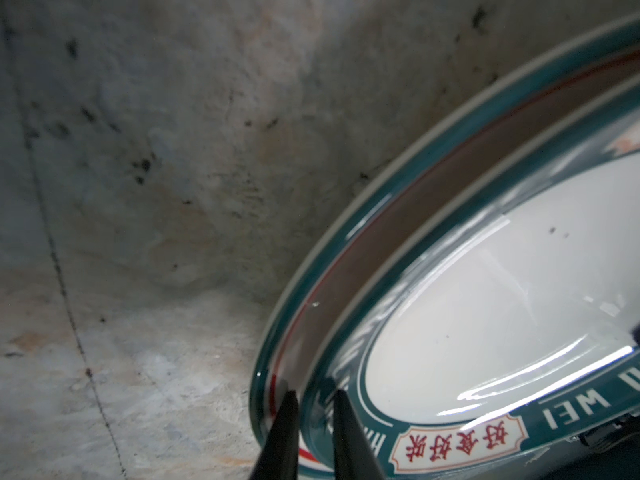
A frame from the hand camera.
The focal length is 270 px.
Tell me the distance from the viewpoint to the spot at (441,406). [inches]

6.0

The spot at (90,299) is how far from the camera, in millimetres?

72

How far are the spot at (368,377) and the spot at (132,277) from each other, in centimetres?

9.3

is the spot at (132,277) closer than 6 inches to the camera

yes

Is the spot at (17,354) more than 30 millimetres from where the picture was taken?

yes

